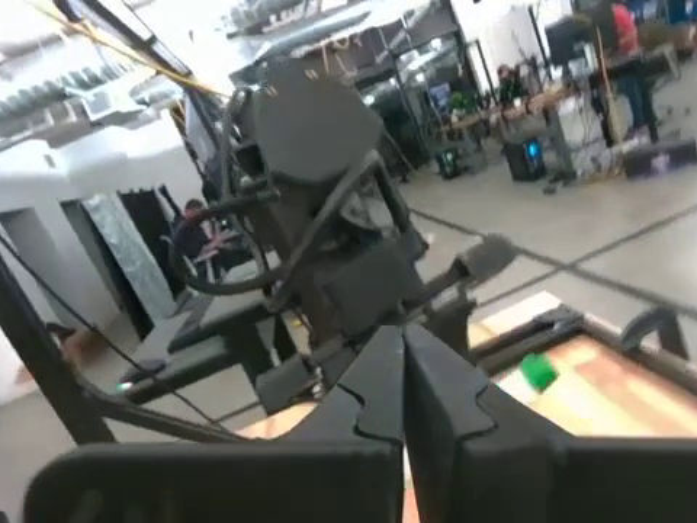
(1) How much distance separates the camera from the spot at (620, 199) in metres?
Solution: ~3.69 meters
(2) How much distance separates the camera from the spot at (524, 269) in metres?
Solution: ~3.23 meters
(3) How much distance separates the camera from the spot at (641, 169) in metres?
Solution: ~3.95 meters
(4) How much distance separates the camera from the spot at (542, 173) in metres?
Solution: ~5.08 meters
